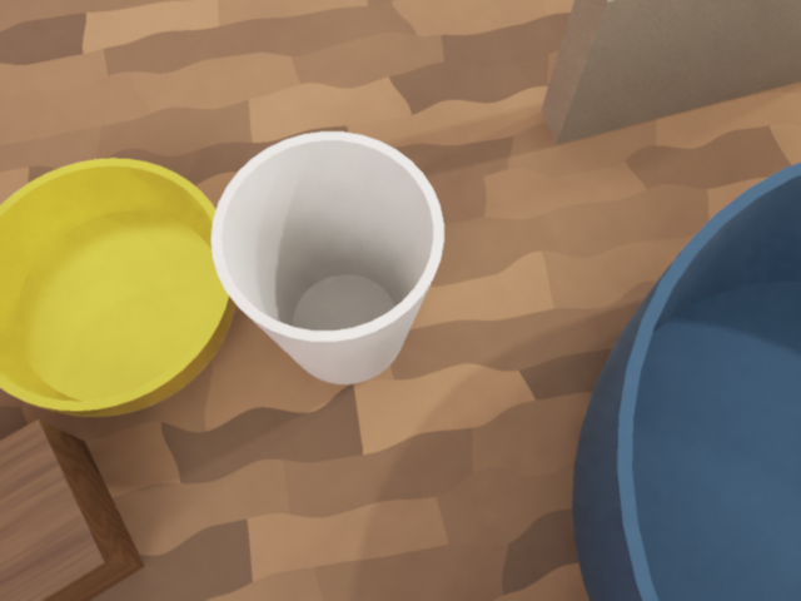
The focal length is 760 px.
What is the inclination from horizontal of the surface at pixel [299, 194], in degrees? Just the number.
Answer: 83
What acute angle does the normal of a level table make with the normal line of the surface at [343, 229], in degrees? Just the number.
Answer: 83
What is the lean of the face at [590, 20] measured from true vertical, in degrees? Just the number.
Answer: 0
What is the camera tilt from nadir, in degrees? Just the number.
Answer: 21
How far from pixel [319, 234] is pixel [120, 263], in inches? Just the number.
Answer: 3.4
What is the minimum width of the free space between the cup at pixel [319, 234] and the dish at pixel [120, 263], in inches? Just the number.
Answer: 0.4
